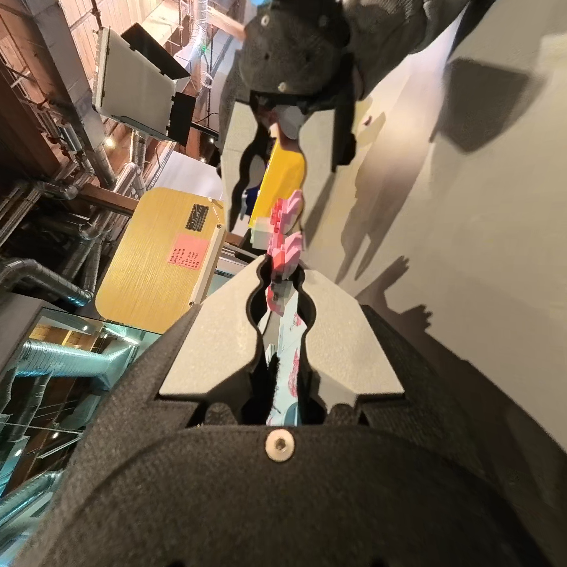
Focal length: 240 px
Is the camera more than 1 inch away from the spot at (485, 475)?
yes
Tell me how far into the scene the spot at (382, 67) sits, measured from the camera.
20.2 centimeters
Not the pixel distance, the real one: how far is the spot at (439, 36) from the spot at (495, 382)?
30.0 centimeters
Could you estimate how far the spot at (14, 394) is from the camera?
310.4 centimeters
